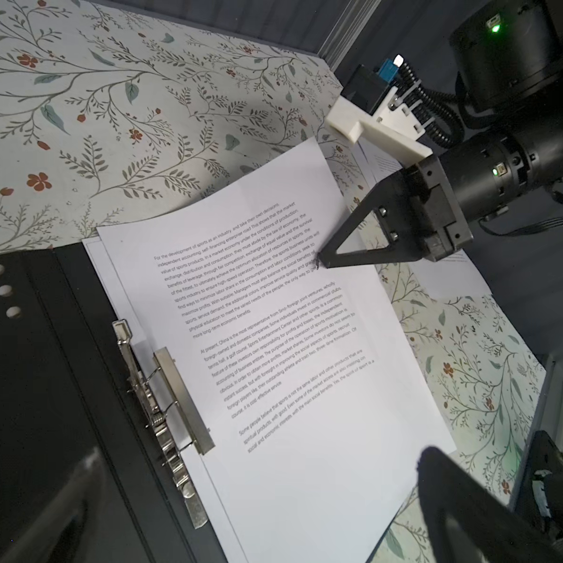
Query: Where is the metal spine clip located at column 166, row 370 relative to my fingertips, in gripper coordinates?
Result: Move the gripper 59 mm left, 51 mm down and 101 mm forward.
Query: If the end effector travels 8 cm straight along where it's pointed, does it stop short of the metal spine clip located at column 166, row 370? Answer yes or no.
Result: yes
